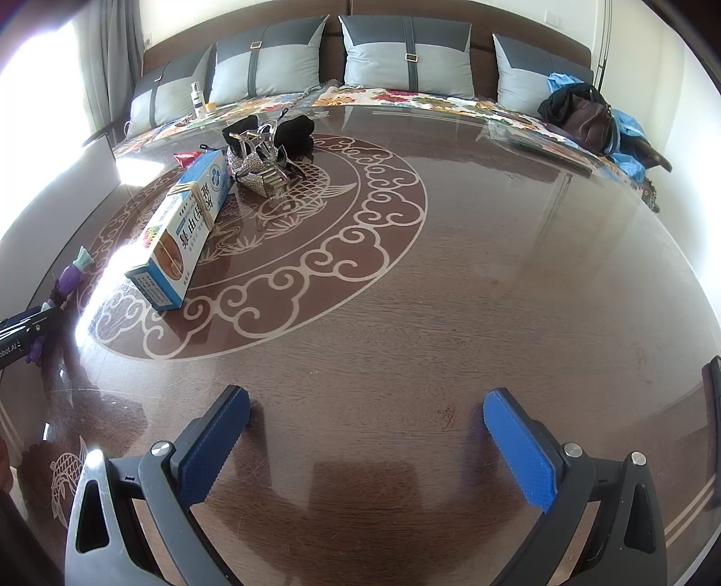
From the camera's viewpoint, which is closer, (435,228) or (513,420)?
(513,420)

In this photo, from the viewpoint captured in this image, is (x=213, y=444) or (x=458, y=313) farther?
(x=458, y=313)

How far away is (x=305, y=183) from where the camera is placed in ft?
0.731

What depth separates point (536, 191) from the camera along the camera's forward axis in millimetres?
233

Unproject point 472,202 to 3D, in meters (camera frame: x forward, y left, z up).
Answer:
(0.207, -0.090, 0.089)

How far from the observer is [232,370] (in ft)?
0.397

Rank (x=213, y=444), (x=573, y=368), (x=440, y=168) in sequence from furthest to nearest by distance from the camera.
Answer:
1. (x=440, y=168)
2. (x=573, y=368)
3. (x=213, y=444)

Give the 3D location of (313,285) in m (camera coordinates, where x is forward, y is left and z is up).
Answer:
(0.152, 0.028, 0.013)

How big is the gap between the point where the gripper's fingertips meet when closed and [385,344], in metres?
0.022

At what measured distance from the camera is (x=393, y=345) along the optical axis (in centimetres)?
13.0

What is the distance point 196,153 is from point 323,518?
1.144 feet

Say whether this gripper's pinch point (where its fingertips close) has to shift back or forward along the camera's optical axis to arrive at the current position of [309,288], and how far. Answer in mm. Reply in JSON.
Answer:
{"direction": "forward", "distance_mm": 22}

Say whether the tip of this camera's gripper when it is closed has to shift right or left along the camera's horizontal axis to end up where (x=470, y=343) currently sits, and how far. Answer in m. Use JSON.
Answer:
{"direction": "right", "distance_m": 0.051}

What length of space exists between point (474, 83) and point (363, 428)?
4.584 ft

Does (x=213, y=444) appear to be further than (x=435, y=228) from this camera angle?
No

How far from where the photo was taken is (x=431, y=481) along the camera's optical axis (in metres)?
0.093

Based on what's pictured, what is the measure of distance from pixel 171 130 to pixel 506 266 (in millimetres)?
1266

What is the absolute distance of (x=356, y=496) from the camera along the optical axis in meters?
0.090

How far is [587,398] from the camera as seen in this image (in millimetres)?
108

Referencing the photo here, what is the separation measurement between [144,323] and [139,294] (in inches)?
1.32

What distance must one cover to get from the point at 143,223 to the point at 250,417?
0.241 m

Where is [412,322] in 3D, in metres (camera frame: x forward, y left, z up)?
(0.138, -0.024, -0.006)

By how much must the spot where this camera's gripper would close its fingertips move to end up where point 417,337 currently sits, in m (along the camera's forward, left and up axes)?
(0.003, -0.024, 0.023)

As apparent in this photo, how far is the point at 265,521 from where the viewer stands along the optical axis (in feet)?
0.267

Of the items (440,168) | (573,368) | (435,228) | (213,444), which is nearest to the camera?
(213,444)

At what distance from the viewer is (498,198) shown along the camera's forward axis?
0.706ft

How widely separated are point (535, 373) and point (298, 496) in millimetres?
123
